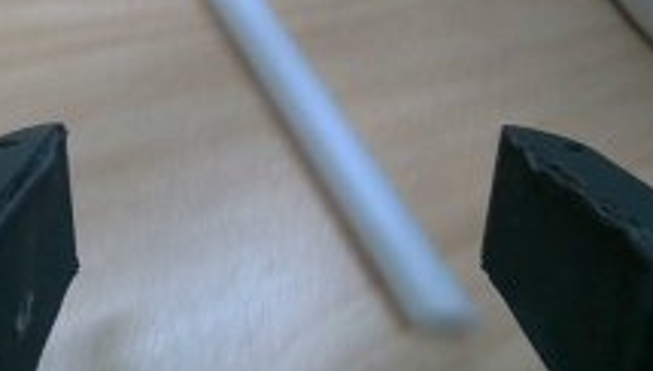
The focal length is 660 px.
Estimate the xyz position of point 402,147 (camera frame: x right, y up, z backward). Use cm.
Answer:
(1.8, 0.9, -16.6)

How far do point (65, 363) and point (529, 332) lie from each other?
0.086 m

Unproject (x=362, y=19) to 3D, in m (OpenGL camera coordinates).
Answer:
(0.009, 0.046, -0.184)

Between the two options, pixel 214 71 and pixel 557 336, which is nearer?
pixel 557 336

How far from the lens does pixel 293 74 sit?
169 millimetres

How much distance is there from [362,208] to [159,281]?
0.156 feet

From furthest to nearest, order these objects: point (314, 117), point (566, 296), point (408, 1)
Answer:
point (408, 1) > point (314, 117) > point (566, 296)

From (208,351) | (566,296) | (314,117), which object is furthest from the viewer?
(314,117)

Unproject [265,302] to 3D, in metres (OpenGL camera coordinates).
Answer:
(-0.013, -0.025, -0.140)

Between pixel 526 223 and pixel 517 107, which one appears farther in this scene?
pixel 517 107

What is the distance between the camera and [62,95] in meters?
0.154

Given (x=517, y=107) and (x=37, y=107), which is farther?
(x=517, y=107)

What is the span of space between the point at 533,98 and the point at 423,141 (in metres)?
0.035

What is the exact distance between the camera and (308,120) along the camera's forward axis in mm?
163

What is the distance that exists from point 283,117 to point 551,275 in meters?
0.085

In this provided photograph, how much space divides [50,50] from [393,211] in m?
0.094

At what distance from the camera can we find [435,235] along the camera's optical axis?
156 mm

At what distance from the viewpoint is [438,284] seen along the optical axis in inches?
5.74

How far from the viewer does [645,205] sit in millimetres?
85

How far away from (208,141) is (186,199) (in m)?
0.016

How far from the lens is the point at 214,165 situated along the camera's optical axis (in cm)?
15.3

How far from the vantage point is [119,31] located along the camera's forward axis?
0.546 ft

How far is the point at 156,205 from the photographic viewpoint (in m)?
0.146
